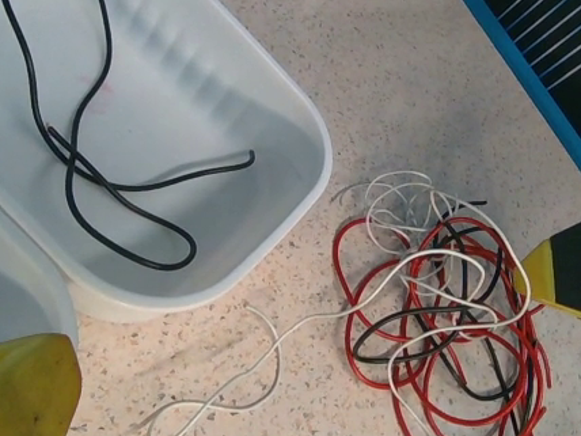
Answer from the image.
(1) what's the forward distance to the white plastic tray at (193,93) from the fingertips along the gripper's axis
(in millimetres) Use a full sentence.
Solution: The fingertips would draw even with the white plastic tray at (193,93) after a forward move of 251 mm.
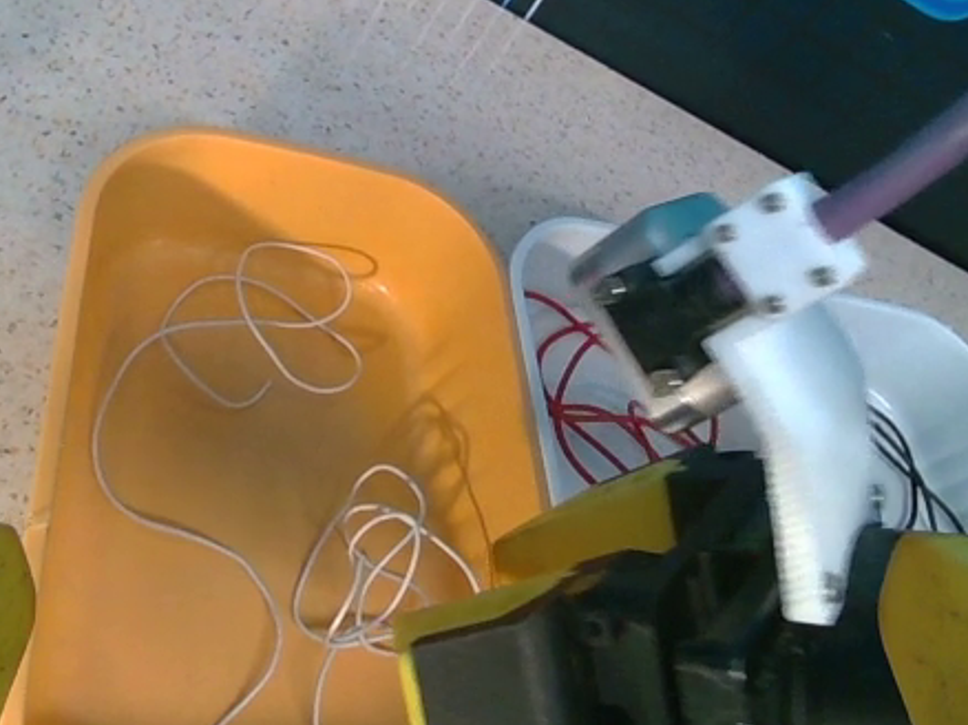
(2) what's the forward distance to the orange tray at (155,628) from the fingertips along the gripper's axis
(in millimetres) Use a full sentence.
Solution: The fingertips would draw even with the orange tray at (155,628) after a forward move of 124 mm.
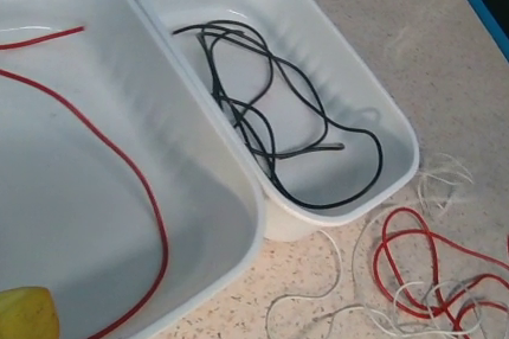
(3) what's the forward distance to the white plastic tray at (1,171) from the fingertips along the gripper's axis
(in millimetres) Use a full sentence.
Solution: The fingertips would draw even with the white plastic tray at (1,171) after a forward move of 164 mm.
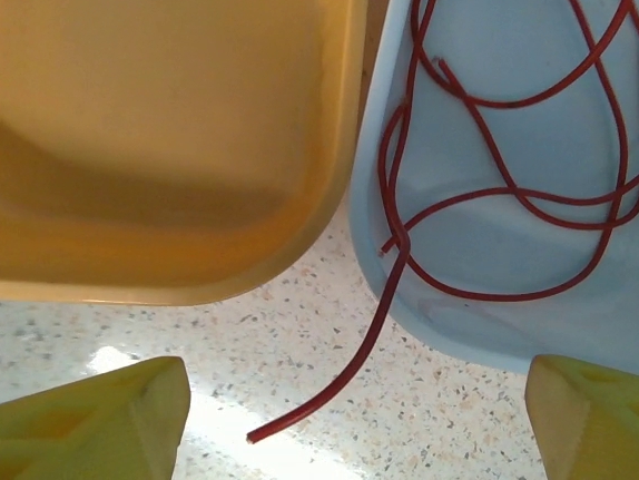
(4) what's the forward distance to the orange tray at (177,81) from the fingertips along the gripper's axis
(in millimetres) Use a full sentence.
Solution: The fingertips would draw even with the orange tray at (177,81) after a forward move of 117 mm.
